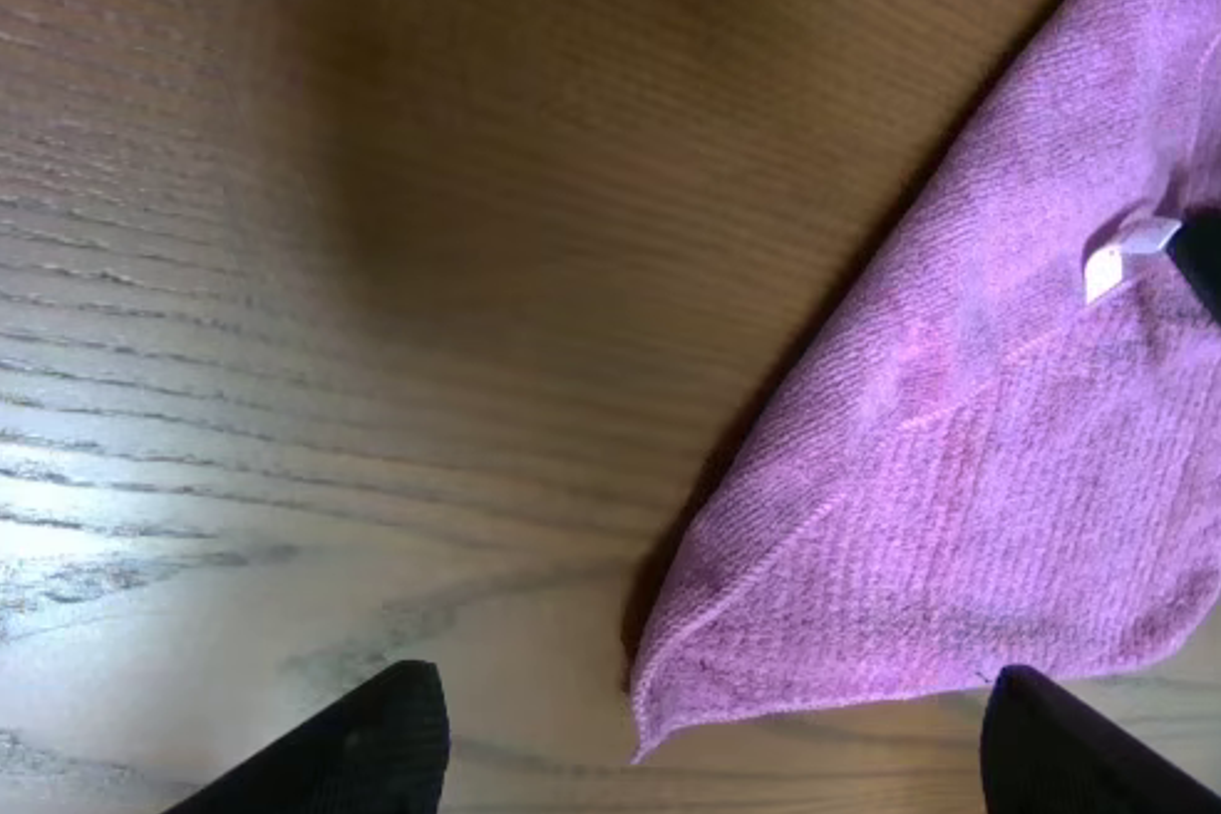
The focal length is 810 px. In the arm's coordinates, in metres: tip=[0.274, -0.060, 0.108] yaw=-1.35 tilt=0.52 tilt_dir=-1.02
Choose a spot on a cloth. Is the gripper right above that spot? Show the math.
Cloth: at (966, 517)
Where the gripper would land: (469, 429)
Error right in the picture ~ 0.165 m
Error up in the picture ~ -0.053 m
Picture right, in the arm's axes = (cos(yaw), sin(yaw)) = (cos(-1.35), sin(-1.35)) = (0.219, -0.976)
Picture up, in the arm's axes = (-sin(yaw), cos(yaw)) = (0.976, 0.219)
Move = error right * picture right + error up * picture up = 0.165 * (0.219, -0.976) + (-0.053) * (0.976, 0.219) = (-0.016, -0.173) m
Goal = tip + move = (0.274, -0.060) + (-0.016, -0.173) = (0.258, -0.233) m
Distance to move = sqrt((-0.016)**2 + (-0.173)**2) = 0.174 m
Lined up (within 0.02 m)? 0.174 >= 0.02, so no
